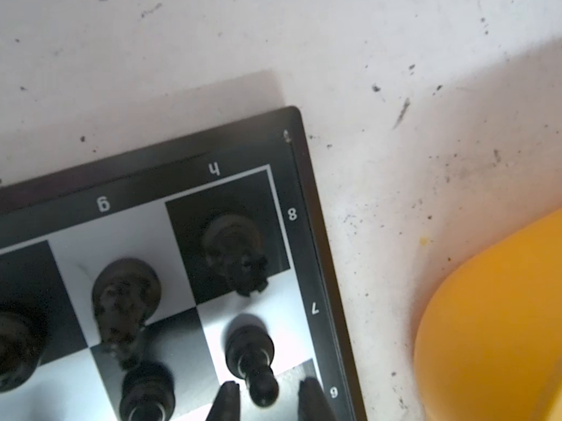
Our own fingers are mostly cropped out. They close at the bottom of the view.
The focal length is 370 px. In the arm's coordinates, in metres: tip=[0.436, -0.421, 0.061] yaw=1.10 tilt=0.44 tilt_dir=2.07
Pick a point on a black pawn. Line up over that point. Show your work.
Black pawn: pixel (250, 355)
Going straight down, the gripper lands at: (259, 382)
Offset right in the image: about -0.001 m
Offset up in the image: about 0.003 m
Image right, in the arm's axes = (cos(yaw), sin(yaw)) = (cos(1.10), sin(1.10)) = (0.454, 0.891)
Image up, in the arm's axes = (-sin(yaw), cos(yaw)) = (-0.891, 0.454)
Move = offset right * image right + offset up * image up = -0.001 * (0.454, 0.891) + 0.003 * (-0.891, 0.454) = (-0.003, 0.000) m
Goal = tip + move = (0.436, -0.421) + (-0.003, 0.000) = (0.433, -0.421) m
Distance to move = sqrt((-0.003)^2 + 0.000^2) = 0.003 m
Lined up already (within 0.02 m)? 0.003 < 0.02, so yes
